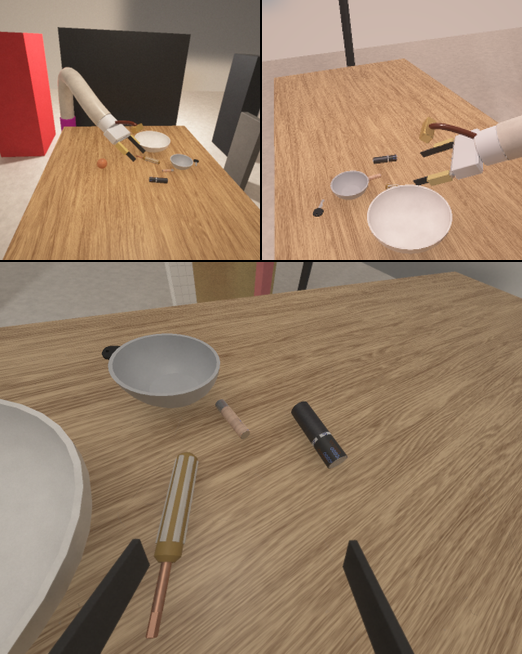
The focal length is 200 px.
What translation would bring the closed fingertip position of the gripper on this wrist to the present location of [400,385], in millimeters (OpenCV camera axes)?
(185, -136, 164)

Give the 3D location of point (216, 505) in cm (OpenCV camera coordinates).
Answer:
(-3.2, 3.4, 14.4)

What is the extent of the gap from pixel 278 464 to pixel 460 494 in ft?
0.529

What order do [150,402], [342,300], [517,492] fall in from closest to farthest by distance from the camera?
1. [150,402]
2. [517,492]
3. [342,300]

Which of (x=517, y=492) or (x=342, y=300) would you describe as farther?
(x=342, y=300)

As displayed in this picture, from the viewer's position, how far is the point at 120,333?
0.791 feet

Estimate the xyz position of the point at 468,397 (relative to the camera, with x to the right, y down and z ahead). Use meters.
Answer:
(0.267, -0.077, 0.259)

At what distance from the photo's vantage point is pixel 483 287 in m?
0.583

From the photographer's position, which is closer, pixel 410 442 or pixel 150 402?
pixel 150 402

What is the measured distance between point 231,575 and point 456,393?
0.342 meters

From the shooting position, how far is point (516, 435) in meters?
0.230

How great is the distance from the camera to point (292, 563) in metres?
0.130

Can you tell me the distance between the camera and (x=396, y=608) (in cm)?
12.3

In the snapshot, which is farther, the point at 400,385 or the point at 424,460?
the point at 400,385

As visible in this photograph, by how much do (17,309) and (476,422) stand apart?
9.240 ft

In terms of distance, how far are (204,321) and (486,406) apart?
15.16 inches

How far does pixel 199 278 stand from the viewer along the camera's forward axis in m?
1.423

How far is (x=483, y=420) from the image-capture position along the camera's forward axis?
0.238 metres

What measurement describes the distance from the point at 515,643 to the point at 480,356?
405mm

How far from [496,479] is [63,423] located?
1.272 feet

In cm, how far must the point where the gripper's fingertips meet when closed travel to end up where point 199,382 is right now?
17.3

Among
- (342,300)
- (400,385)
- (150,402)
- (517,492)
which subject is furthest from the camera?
(342,300)

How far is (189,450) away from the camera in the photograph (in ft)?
0.544

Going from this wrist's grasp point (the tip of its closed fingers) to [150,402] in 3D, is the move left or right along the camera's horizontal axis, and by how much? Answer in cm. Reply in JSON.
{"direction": "left", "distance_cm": 7.9}

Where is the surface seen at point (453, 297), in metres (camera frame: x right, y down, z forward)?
(0.468, -0.389, 0.490)

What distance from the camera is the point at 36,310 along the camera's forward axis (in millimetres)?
1631
